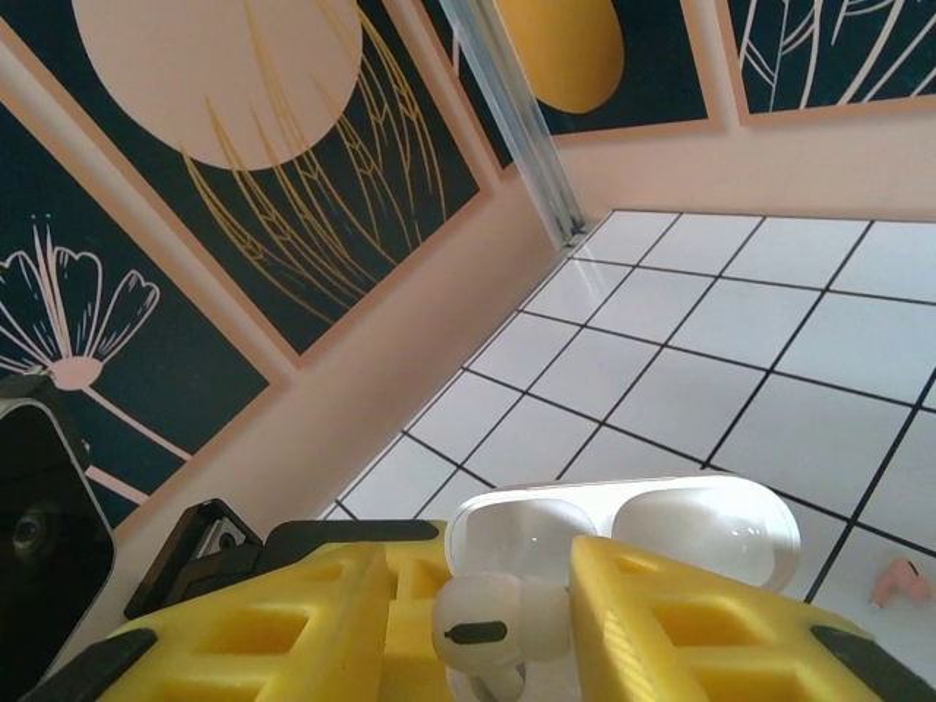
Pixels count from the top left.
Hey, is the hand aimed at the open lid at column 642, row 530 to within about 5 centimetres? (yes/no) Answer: yes
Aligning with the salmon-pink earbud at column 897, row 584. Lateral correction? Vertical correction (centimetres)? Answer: 23.8 centimetres right, 18.4 centimetres down
